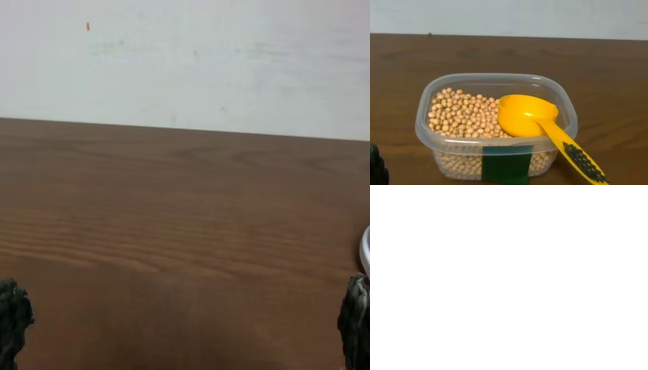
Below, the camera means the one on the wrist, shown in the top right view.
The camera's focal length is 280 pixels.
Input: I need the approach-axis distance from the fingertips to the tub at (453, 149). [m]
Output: 0.117 meters
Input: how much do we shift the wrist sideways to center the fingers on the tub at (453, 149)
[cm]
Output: 5.6 centimeters left
